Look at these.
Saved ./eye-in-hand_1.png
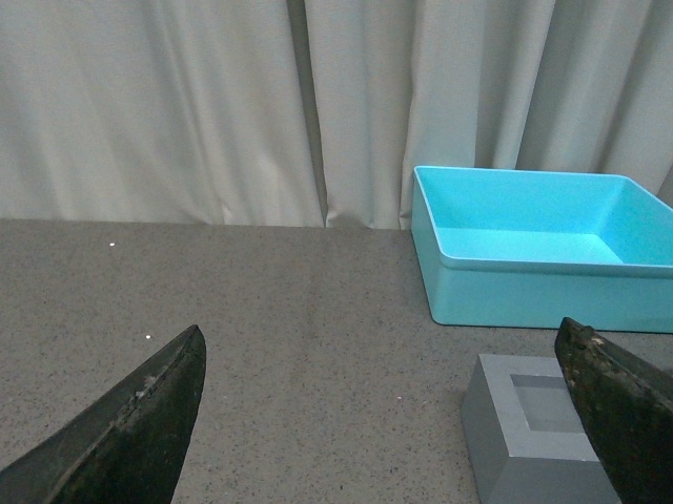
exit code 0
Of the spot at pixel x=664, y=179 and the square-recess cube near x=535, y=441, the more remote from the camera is the spot at pixel x=664, y=179.
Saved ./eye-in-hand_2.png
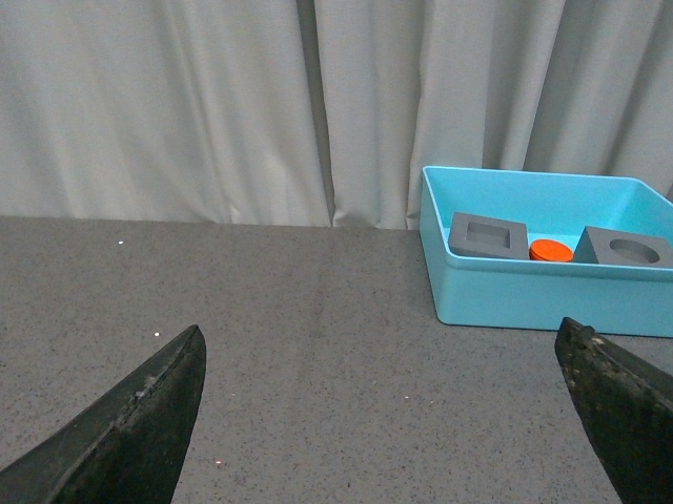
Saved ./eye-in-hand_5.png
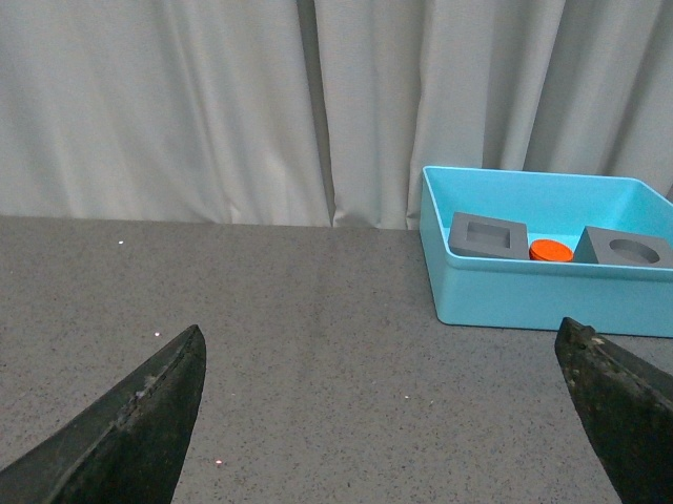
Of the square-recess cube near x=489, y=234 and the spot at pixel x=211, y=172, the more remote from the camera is the spot at pixel x=211, y=172.
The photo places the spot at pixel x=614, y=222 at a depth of 0.644 metres.
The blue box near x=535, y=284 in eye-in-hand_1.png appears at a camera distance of 0.437 metres.
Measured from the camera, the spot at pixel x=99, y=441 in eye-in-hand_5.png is 0.064 metres away.
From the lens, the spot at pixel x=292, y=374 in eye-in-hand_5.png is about 0.425 metres away.
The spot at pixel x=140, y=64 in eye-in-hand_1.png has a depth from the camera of 0.538 metres.
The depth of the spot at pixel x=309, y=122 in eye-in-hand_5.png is 0.577 metres.
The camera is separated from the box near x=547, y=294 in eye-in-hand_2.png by 0.446 metres.
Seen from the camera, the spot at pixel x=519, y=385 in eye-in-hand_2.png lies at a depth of 0.420 metres.
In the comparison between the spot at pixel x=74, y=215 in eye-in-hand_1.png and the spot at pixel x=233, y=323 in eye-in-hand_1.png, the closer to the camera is the spot at pixel x=233, y=323 in eye-in-hand_1.png.
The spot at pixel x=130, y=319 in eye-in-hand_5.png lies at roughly 0.483 metres from the camera.
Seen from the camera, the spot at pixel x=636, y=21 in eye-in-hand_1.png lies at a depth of 0.529 metres.
